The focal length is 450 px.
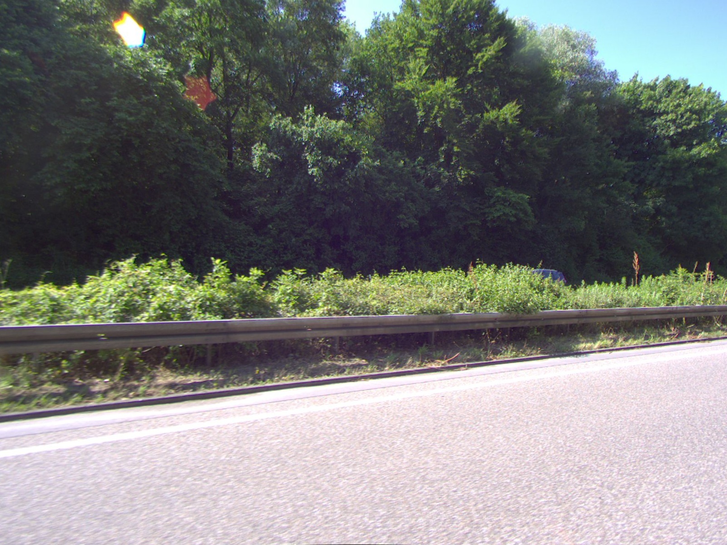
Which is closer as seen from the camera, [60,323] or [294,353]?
[60,323]

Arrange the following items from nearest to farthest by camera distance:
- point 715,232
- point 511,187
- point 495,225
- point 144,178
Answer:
1. point 144,178
2. point 511,187
3. point 495,225
4. point 715,232

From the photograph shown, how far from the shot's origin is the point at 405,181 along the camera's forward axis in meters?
27.6

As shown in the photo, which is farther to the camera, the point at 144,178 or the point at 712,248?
the point at 712,248

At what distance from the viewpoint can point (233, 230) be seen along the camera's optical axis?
22.8 m

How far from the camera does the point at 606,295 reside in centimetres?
1120

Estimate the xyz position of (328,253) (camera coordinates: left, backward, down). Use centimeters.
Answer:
(200, -2556, -106)

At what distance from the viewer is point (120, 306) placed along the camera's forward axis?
6209 millimetres

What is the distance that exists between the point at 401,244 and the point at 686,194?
3263 cm

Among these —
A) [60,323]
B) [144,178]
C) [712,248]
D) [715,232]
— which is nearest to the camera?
[60,323]

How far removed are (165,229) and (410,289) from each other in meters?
15.2

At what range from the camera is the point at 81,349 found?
222 inches

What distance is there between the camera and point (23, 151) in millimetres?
18511

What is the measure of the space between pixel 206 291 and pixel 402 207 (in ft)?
68.9

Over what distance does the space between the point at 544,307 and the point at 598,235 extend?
119 ft

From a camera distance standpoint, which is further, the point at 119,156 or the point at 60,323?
the point at 119,156

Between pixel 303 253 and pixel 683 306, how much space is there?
19196 millimetres

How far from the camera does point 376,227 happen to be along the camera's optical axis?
28.2m

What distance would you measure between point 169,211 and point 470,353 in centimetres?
1652

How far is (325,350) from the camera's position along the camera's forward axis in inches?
286

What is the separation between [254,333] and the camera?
6.29 m

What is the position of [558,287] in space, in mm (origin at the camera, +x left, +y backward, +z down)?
(-4674, -10788, 348)

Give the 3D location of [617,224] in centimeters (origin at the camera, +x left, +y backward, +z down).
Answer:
(-2391, -4234, -435)
